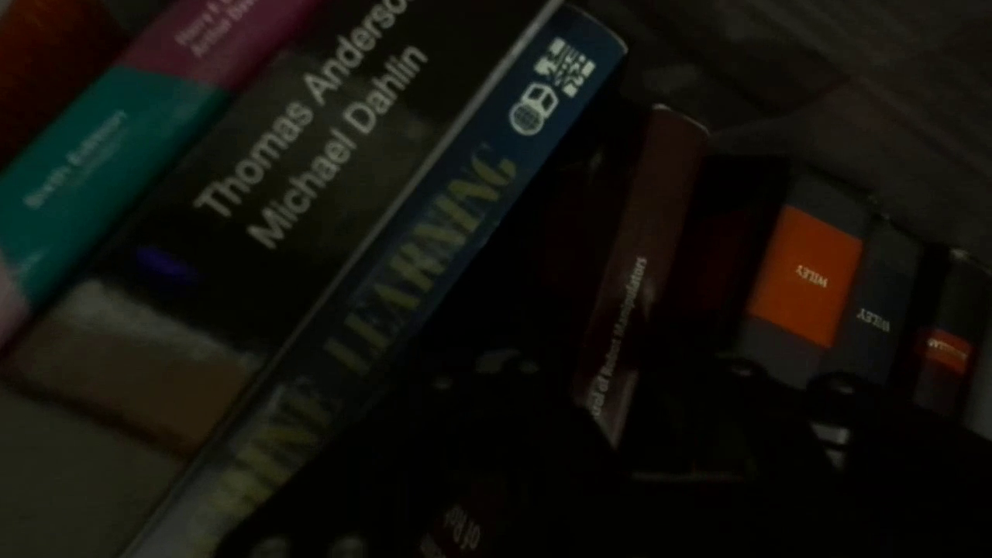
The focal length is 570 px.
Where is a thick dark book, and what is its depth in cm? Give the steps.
Location: (253, 227)
Opposite edges: (213, 127), (358, 255)
Apparent size = √((358 - 213)² + (255 - 127)²) = 193 px
Physical size ≈ 3.6 cm
Distance from the camera = focal length · physical size / apparent size = 570 · 3.6 / 193 = 10.6 cm
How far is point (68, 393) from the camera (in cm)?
9.9
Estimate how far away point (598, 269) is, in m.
0.170
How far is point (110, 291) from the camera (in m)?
0.101
